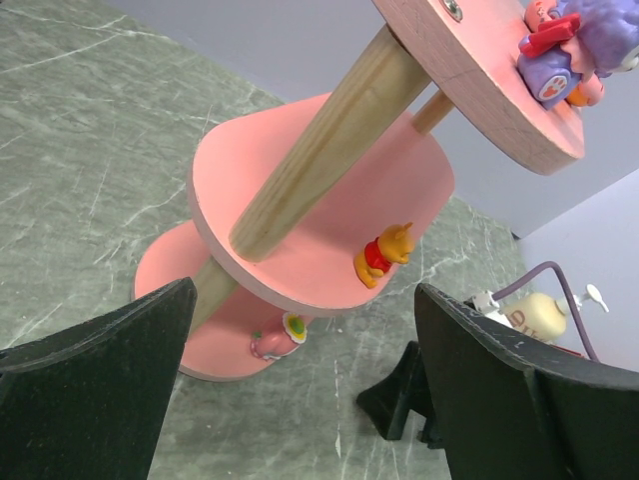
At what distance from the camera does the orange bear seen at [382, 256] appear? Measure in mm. 280 millimeters
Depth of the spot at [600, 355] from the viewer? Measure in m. 0.809 meters
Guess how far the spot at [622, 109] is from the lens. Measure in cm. 76.3 centimeters
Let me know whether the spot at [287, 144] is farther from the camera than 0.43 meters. nope
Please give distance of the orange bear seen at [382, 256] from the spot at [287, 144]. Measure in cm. 13.0 centimeters
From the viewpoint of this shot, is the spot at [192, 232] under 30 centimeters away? nope
